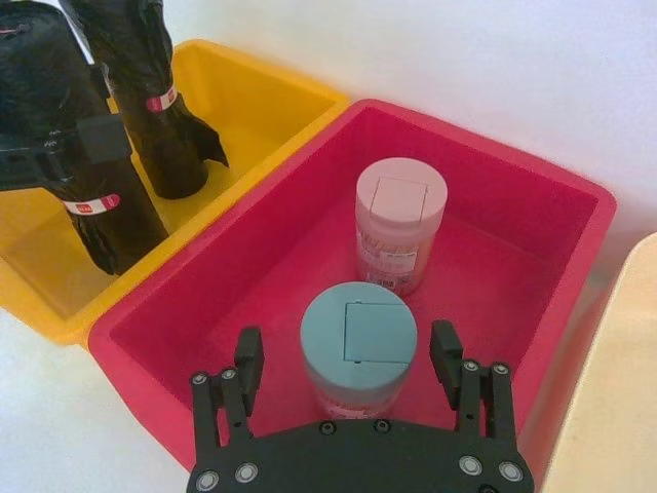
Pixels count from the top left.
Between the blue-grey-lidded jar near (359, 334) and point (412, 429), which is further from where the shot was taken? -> The blue-grey-lidded jar near (359, 334).
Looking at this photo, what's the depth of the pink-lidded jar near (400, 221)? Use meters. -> 0.209 meters.
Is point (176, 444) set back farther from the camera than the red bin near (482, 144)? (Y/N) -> N.
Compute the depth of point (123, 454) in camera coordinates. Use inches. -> 8.9 inches.
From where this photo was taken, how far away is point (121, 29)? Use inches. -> 8.8 inches.
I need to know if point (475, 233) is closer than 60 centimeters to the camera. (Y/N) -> Y.
